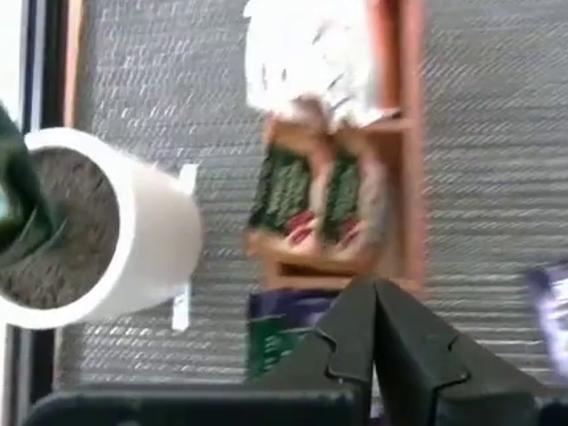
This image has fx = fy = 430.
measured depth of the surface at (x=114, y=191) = 21.4 centimeters
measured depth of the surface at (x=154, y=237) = 22.2 centimeters
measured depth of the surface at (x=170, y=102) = 29.5 centimeters
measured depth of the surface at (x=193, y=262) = 27.0 centimeters
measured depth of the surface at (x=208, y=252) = 27.4 centimeters
